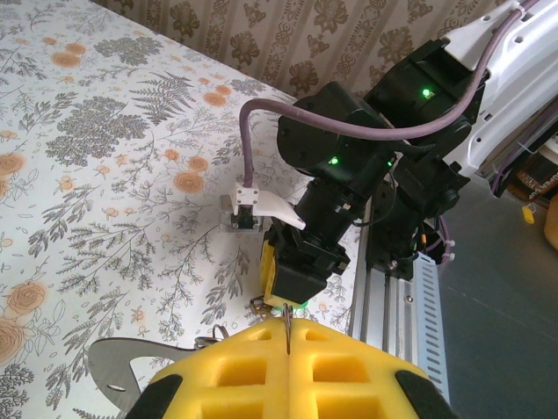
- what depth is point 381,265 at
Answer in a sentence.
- Point 381,265 lies at roughly 0.476 meters from the camera.
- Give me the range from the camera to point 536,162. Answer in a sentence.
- Seen from the camera, point 536,162 lies at a depth of 0.711 meters.
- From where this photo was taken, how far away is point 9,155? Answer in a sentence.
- The depth of point 9,155 is 0.396 meters.
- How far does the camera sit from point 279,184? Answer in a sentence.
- Point 279,184 lies at roughly 0.525 meters from the camera.
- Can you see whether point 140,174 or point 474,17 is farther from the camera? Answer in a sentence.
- When point 140,174 and point 474,17 are compared by camera distance, the farther is point 474,17.
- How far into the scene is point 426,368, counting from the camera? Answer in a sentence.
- In camera coordinates, point 426,368 has a depth of 0.401 meters.
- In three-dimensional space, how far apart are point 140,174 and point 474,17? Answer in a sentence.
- The distance of point 140,174 from point 474,17 is about 0.618 meters.
